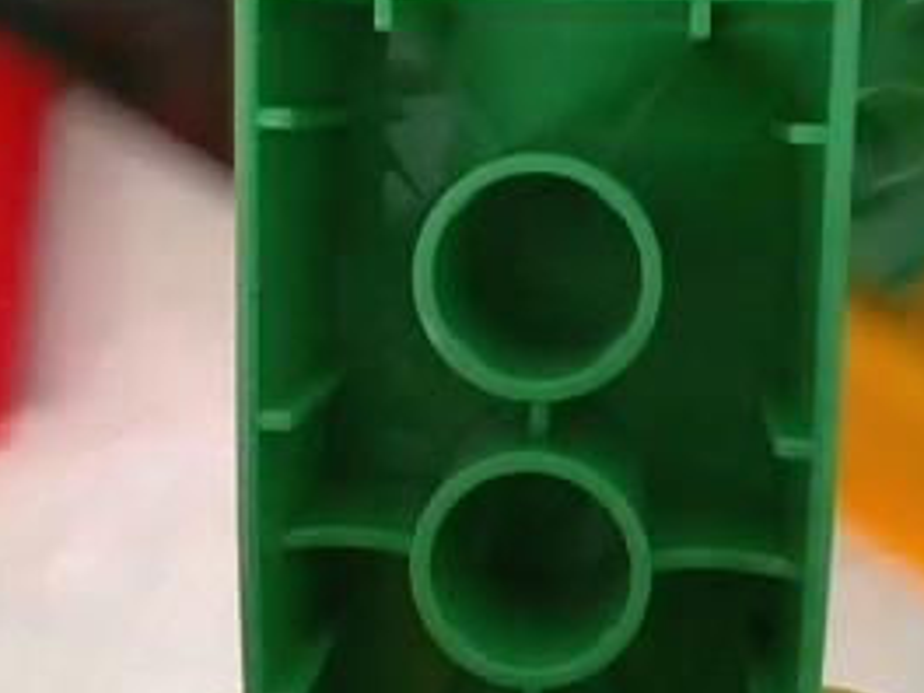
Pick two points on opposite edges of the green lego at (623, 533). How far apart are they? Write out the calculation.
Actual span ≈ 3.0 cm
Edges: (246, 533), (827, 533)
Span in the image = 827 - 246 = 581 px
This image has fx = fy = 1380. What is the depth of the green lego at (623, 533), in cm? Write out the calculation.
Distance = focal length · actual span / span in the image = 1380 · 3.0 / 581 = 7.1 cm
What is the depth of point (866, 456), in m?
0.153
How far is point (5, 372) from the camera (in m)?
0.209
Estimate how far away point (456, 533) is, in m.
0.078
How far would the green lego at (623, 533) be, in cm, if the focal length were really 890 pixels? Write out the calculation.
Distance = focal length · actual span / span in the image = 890 · 3.0 / 581 = 4.6 cm
